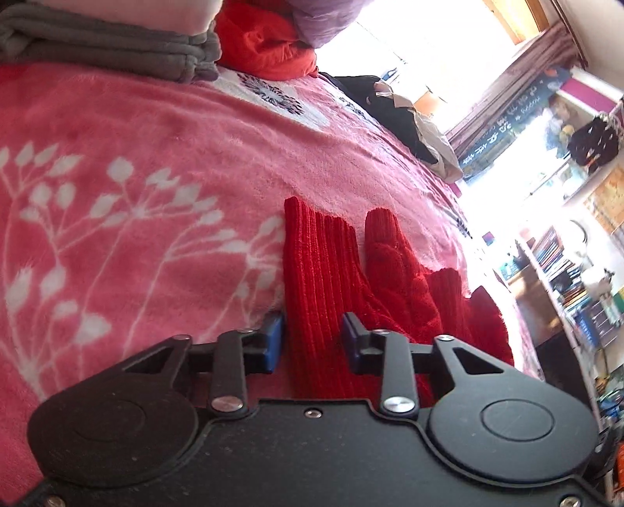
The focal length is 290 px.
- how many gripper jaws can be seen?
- There are two gripper jaws, one on the left and one on the right.
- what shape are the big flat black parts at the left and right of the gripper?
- Rounded, roughly circular discs
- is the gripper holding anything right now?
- It doesn't appear to be holding anything; its jaws are open with a red knitted item just beyond them.
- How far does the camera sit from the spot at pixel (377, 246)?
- approx. 23 cm
